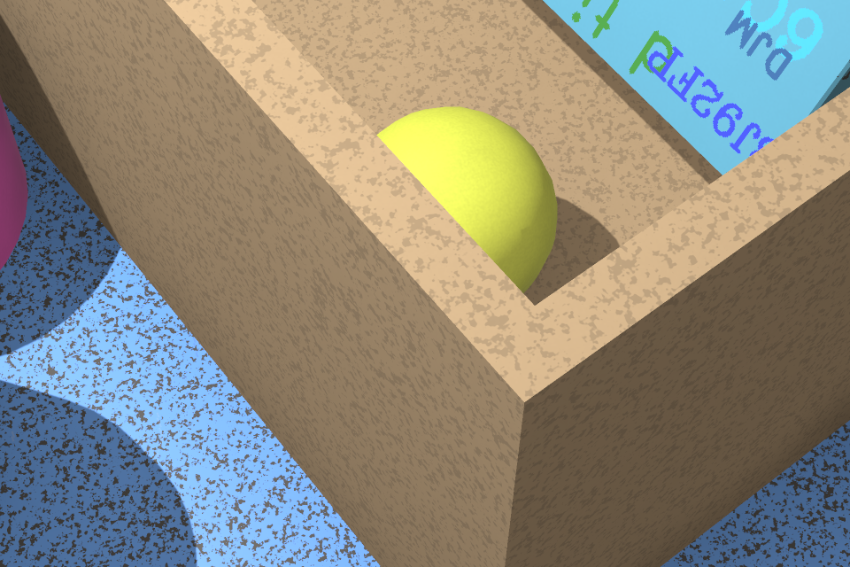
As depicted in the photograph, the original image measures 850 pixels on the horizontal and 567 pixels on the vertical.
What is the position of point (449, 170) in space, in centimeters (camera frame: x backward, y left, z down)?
(-46.6, -0.6, -2.9)

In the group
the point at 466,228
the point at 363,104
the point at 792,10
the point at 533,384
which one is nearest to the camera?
the point at 533,384

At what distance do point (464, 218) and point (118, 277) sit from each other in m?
0.116

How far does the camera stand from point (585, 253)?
525 mm

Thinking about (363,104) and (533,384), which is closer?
(533,384)

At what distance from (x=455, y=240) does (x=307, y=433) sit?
14.5 cm

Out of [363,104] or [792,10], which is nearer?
[792,10]

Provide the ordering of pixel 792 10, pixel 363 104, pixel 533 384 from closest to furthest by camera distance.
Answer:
pixel 533 384 < pixel 792 10 < pixel 363 104

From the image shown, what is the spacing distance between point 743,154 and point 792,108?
0.017m

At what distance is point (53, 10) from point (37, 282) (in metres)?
0.109

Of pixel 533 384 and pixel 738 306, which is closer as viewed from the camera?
pixel 533 384

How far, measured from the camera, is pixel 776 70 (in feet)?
1.387

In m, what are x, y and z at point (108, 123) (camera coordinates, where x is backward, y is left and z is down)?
(-0.456, 0.079, -0.040)

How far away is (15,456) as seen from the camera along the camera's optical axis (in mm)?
495

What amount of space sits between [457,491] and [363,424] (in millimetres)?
41

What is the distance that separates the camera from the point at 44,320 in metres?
0.516

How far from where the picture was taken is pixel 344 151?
13.40 inches

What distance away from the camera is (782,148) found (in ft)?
1.120

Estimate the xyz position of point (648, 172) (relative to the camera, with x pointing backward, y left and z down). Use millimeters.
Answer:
(-539, -66, -33)

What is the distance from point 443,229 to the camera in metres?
0.332

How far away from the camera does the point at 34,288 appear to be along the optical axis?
20.52 inches

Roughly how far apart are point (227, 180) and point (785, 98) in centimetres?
13.2

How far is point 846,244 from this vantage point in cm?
37.3
